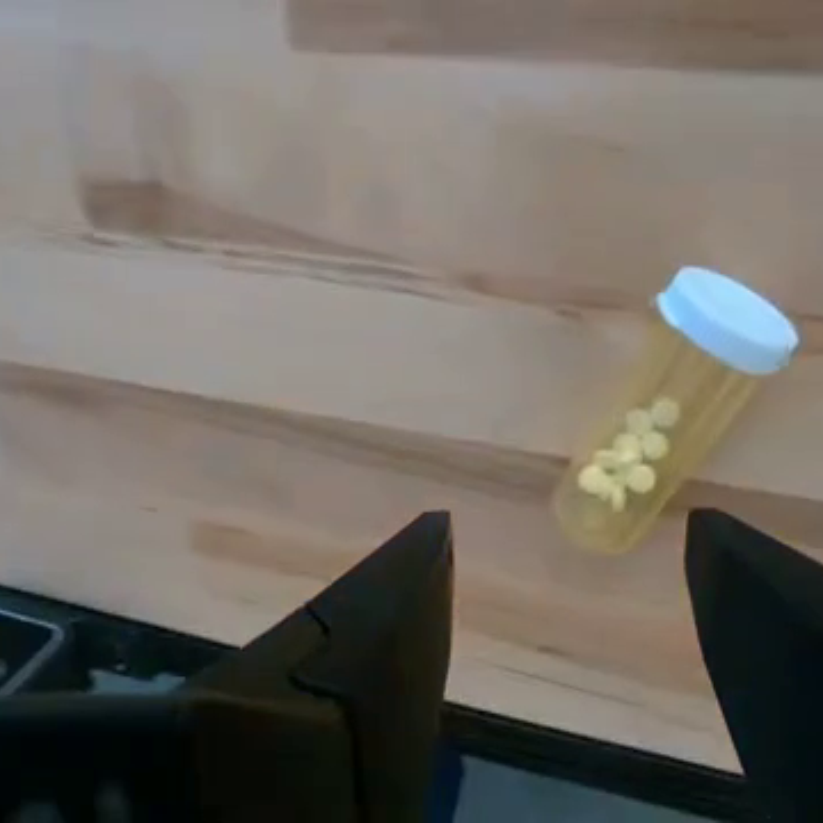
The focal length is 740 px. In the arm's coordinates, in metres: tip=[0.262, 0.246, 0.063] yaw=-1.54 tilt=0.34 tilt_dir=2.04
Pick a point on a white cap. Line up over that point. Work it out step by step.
White cap: at (730, 318)
Spot straight below the gripper: (652, 355)
Error right in the image ≈ 0.017 m
Error up in the image ≈ 0.016 m
Image right, in the arm's axes = (cos(yaw), sin(yaw)) = (cos(-1.54), sin(-1.54)) = (0.031, -1.000)
Image up, in the arm's axes = (-sin(yaw), cos(yaw)) = (1.000, 0.031)
Move = error right × image right + error up × image up = 0.017 × (0.031, -1.000) + 0.016 × (1.000, 0.031) = (0.017, -0.017) m
Target = tip + move = (0.262, 0.246) + (0.017, -0.017) = (0.279, 0.229) m
Length of the move = √(0.017² + (-0.017)²) = 0.024 m
Lined up before the move (within 0.02 m)? 0.024 ≥ 0.02, so no
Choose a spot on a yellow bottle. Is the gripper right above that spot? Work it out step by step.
Yellow bottle: at (664, 424)
Spot straight below the gripper: (652, 355)
Error right in the image ≈ 0.005 m
Error up in the image ≈ -0.016 m
Image right, in the arm's axes = (cos(yaw), sin(yaw)) = (cos(-1.54), sin(-1.54)) = (0.031, -1.000)
Image up, in the arm's axes = (-sin(yaw), cos(yaw)) = (1.000, 0.031)
Move = error right × image right + error up × image up = 0.005 × (0.031, -1.000) + (-0.016) × (1.000, 0.031) = (-0.016, -0.005) m
Target = tip + move = (0.262, 0.246) + (-0.016, -0.005) = (0.246, 0.241) m
Length of the move = √((-0.016)² + (-0.005)²) = 0.017 m
Lined up (within 0.02 m)? 0.017 < 0.02, so yes
